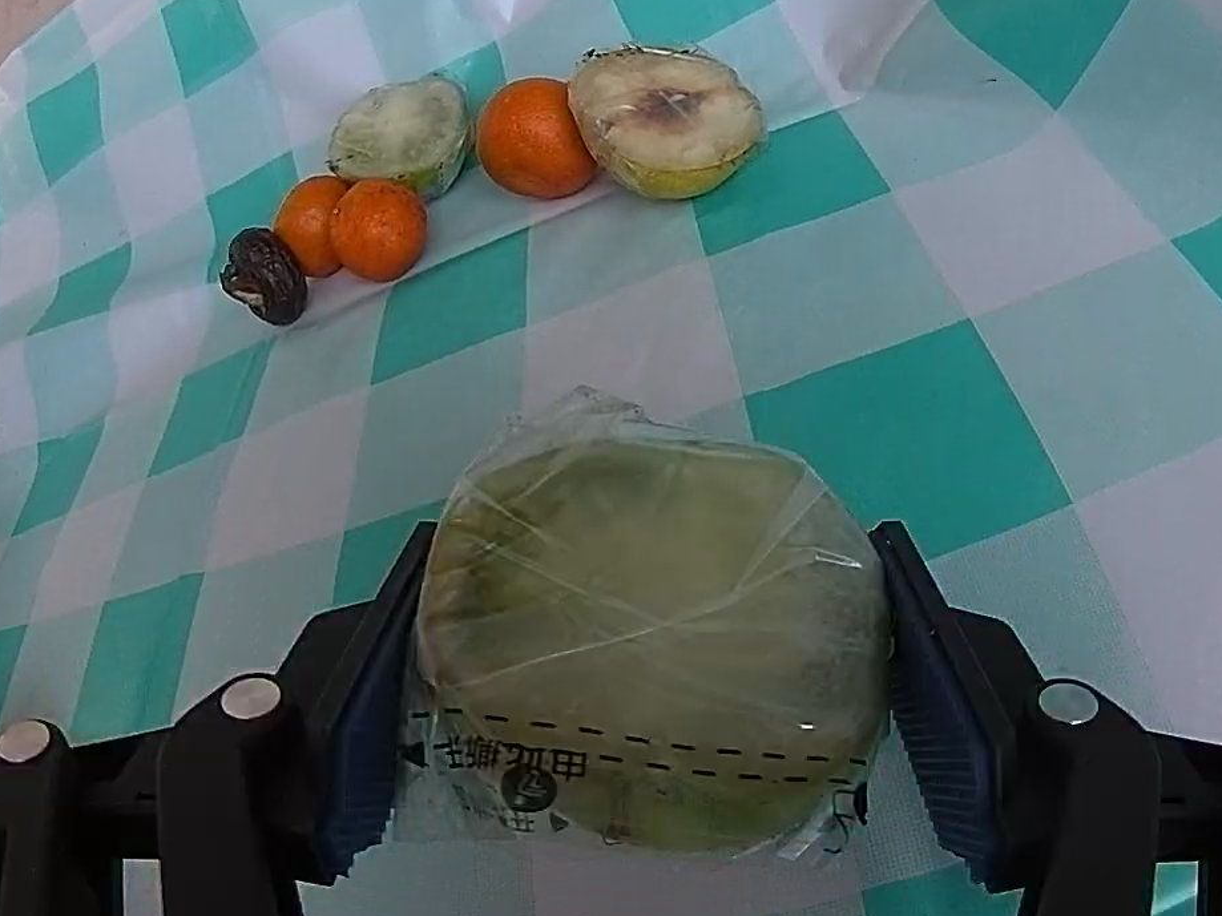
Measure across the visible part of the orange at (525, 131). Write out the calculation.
Actual size ≈ 4.3 cm
Opposite edges: (507, 84), (551, 198)
Size in pixels = √((551 − 507)² + (198 − 84)²) = 122 px
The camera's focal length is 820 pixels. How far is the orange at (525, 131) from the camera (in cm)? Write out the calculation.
Distance = focal length × actual size / size in pixels = 820 × 4.3 / 122 = 28.9 cm
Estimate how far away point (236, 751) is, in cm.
6.3
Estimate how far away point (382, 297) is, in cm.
29.3
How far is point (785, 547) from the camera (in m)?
0.10
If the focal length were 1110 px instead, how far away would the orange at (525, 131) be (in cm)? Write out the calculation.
Distance = focal length × actual size / size in pixels = 1110 × 4.3 / 122 = 39.1 cm
